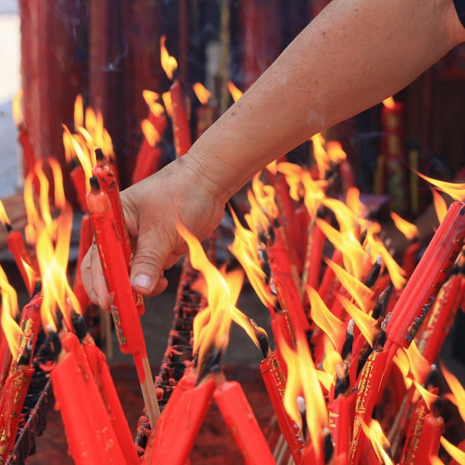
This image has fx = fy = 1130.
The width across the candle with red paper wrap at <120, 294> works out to 0.8 inches.
